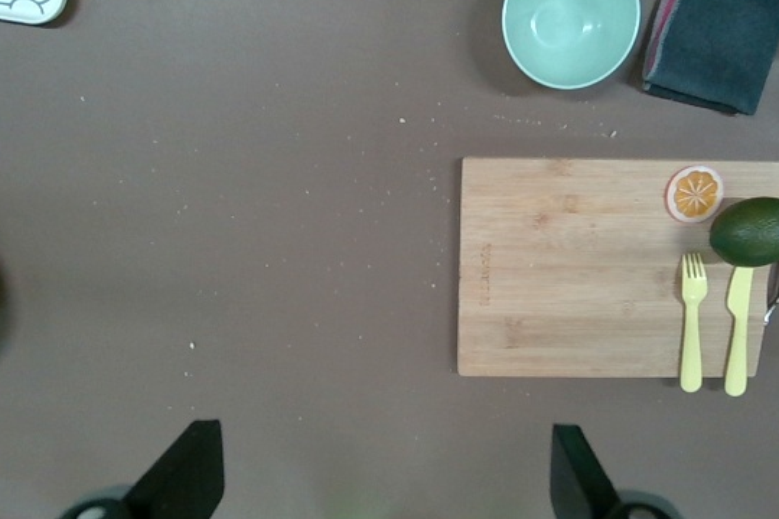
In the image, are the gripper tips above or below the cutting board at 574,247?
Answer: In the image, the gripper tips are below the cutting board at 574,247.
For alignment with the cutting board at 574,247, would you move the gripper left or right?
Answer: Right, I think.
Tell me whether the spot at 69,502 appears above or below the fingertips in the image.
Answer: The spot at 69,502 appears below the fingertips in the image.
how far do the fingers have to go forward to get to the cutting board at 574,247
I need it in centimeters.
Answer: Roughly 40.8 cm ahead of the tips.
